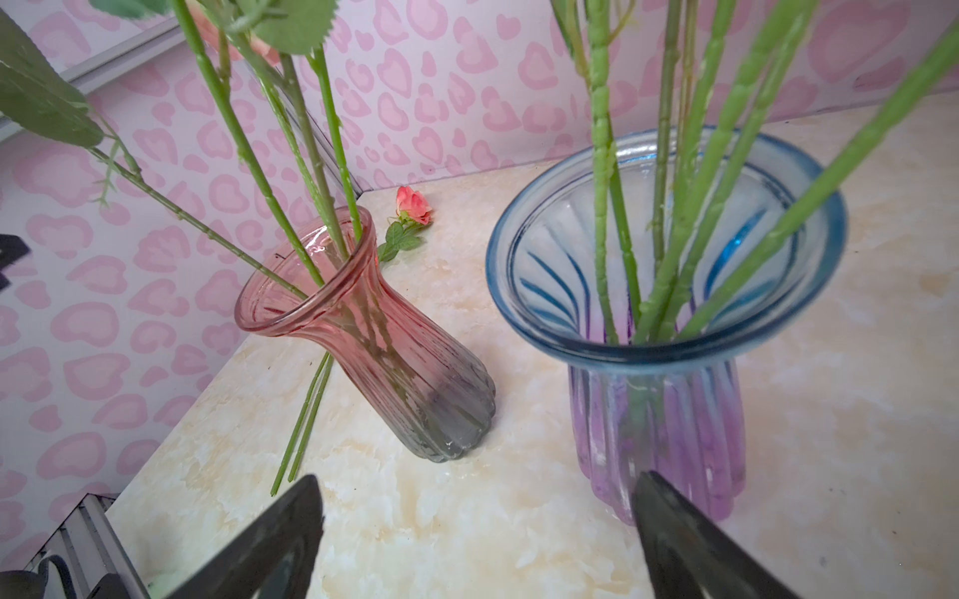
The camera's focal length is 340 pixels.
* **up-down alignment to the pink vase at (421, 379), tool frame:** down 8.0 cm
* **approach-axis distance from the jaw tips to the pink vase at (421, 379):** 14.4 cm
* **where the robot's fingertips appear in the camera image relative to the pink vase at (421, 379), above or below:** below
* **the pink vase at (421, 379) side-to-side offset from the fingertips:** left 4.0 cm
